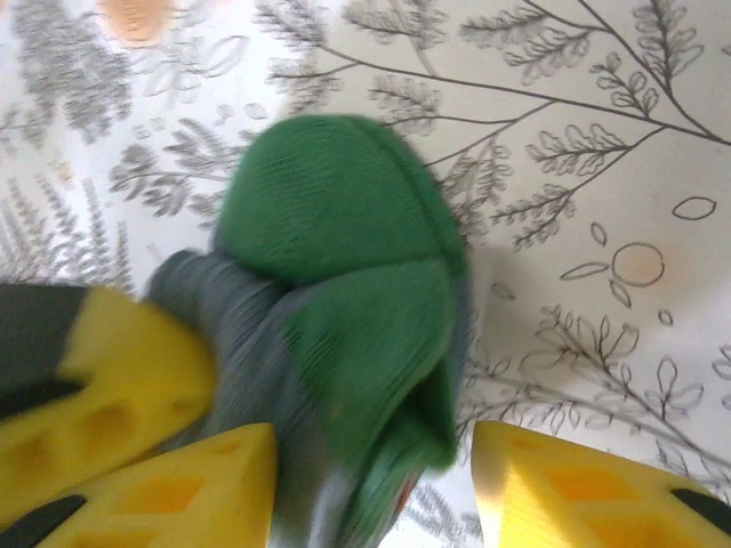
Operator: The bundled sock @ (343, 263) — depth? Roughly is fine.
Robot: Roughly 11 centimetres.
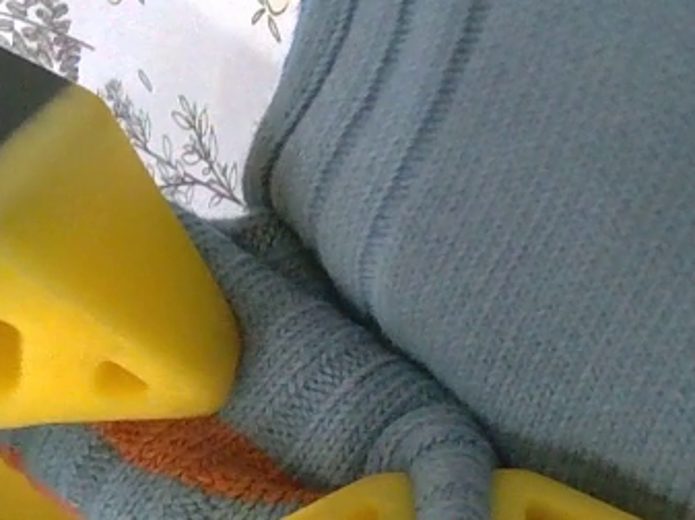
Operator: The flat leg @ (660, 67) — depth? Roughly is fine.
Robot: Roughly 8 centimetres.
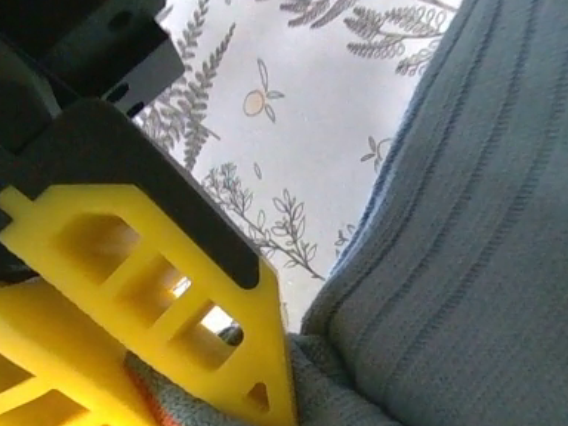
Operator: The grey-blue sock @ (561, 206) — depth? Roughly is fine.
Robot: Roughly 10 centimetres.
